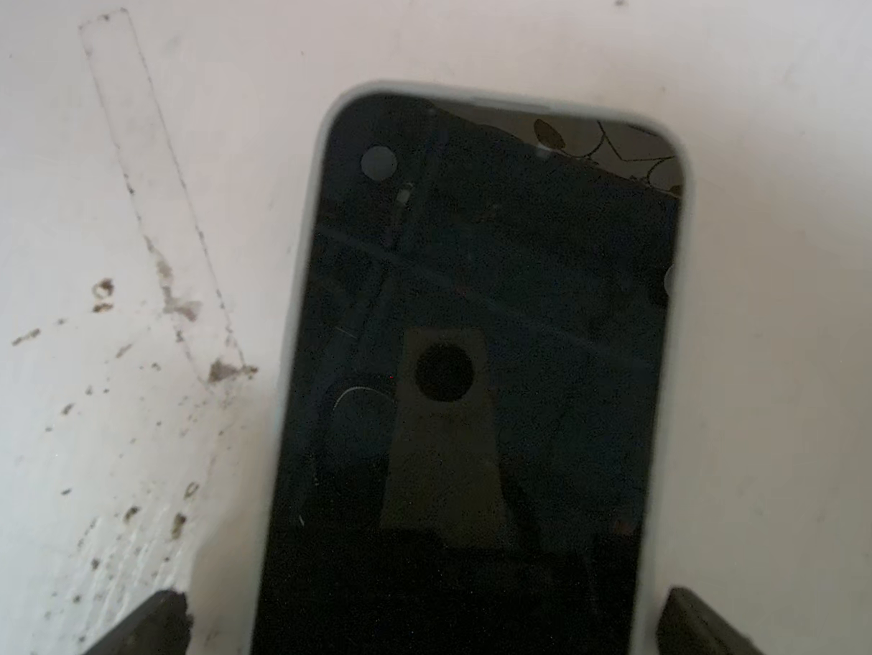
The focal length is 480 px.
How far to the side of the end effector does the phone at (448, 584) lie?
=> 7mm to the right
